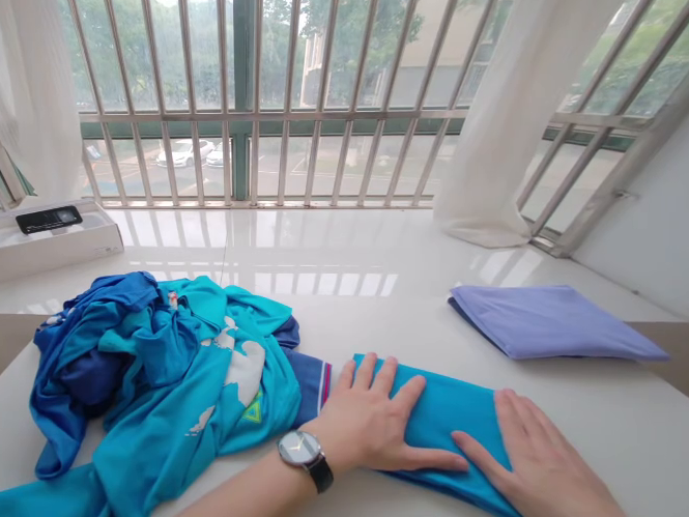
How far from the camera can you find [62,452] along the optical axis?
0.915 feet

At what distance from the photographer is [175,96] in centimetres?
85.0

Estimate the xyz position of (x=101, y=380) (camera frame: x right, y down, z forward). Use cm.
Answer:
(-27.6, 19.3, 32.2)

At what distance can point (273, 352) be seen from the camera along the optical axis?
0.461 meters

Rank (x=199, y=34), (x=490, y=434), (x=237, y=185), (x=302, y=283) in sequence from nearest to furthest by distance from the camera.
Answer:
(x=490, y=434), (x=199, y=34), (x=237, y=185), (x=302, y=283)

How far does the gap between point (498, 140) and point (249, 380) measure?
3.393ft

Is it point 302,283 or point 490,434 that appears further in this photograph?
point 302,283

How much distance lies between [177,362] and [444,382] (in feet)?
1.128

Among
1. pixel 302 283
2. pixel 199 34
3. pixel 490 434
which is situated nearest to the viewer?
pixel 490 434

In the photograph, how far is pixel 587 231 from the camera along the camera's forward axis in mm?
1042

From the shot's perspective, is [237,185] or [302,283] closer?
[237,185]

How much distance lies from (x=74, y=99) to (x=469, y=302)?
118.0 cm

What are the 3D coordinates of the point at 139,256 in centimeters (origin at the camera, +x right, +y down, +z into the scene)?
(-93.3, -0.3, 129.5)

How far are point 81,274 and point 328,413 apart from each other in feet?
2.550

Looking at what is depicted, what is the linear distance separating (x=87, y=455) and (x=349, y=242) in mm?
1219

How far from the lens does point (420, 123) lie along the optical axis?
1117 mm

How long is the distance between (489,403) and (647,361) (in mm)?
294

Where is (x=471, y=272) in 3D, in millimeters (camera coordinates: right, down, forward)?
(451, 64, 1494)

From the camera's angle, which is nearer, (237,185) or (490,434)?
(490,434)

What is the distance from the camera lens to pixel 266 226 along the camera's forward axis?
4.144 ft

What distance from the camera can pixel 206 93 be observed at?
0.905 metres

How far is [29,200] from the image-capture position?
0.861 meters

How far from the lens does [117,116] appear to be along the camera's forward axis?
810 millimetres
